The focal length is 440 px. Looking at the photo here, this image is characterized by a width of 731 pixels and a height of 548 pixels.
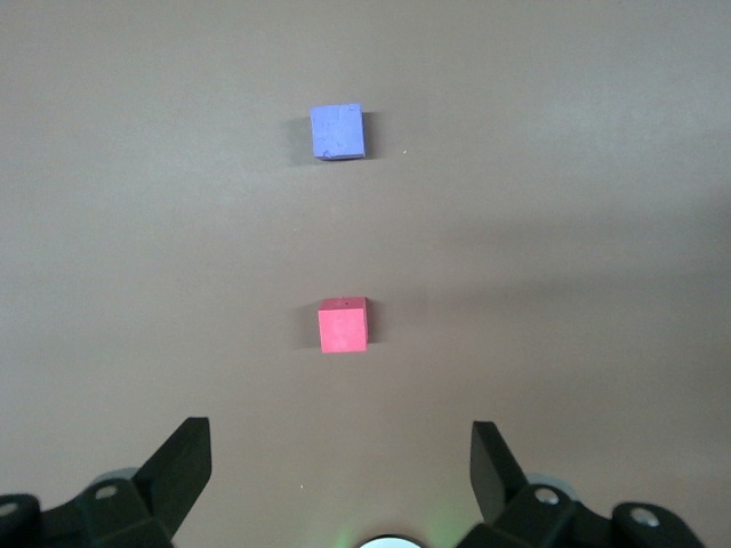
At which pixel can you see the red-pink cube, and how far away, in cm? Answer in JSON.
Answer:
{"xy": [343, 325], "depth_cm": 58.1}

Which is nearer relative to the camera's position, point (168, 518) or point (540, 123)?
point (168, 518)

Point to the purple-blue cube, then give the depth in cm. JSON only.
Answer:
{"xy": [338, 131], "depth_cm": 53.4}

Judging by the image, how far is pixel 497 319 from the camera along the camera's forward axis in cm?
63.6

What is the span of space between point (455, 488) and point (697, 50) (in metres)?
0.694

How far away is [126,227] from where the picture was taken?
0.620m

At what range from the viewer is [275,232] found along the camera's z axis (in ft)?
2.024

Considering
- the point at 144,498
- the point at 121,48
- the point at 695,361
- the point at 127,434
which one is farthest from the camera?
the point at 127,434

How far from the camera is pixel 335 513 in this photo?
27.85 inches

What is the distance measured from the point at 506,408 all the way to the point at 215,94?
23.85 inches

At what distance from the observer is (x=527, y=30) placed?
55.8 centimetres

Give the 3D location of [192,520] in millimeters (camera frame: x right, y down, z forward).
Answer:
(-288, 394, 716)

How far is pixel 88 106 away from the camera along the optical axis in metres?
0.588

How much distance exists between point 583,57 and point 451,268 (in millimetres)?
319

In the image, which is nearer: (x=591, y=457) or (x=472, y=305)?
(x=472, y=305)

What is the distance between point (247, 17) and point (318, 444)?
60.8cm

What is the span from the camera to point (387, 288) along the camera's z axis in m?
0.630

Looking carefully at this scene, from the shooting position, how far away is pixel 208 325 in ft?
2.123

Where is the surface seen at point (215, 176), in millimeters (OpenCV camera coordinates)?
(-210, -140, 603)
